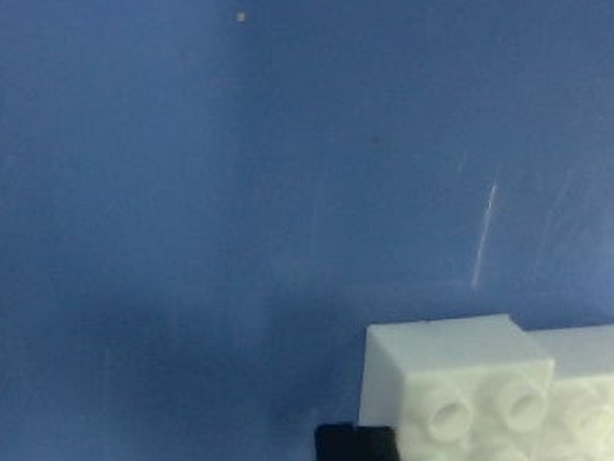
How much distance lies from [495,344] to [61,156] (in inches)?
3.53

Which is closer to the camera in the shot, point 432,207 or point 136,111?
point 136,111

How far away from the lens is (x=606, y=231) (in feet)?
0.572

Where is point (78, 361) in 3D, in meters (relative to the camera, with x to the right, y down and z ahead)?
(-0.042, 0.024, 0.149)

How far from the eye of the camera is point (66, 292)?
0.144 m

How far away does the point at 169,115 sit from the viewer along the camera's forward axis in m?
0.138

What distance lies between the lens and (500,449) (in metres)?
0.158

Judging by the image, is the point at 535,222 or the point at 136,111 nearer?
the point at 136,111

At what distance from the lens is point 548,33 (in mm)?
153

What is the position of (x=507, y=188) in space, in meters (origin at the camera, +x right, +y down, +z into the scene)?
(0.040, -0.009, 0.163)

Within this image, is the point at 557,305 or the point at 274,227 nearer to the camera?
the point at 274,227

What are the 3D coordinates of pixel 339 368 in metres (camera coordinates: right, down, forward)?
(0.007, 0.028, 0.167)

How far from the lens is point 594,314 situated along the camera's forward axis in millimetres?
182

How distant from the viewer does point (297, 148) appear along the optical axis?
147 mm

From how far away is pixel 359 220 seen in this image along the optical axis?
0.512 feet

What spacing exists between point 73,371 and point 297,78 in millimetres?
68

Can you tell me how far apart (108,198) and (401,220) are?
0.057 metres

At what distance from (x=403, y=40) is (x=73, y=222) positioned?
0.067 m

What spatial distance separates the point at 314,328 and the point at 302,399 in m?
0.016

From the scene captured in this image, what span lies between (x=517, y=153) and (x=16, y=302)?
99 mm

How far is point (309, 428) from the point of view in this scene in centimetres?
17.0
